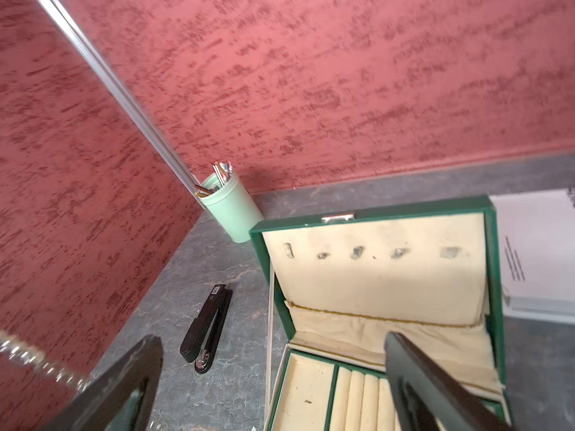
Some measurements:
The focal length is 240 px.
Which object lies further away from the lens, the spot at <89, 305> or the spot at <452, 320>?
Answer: The spot at <89, 305>.
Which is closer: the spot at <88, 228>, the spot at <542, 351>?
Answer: The spot at <542, 351>.
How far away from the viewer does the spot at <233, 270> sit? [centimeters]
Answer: 57.7 cm.
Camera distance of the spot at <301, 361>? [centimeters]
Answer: 33.5 cm.
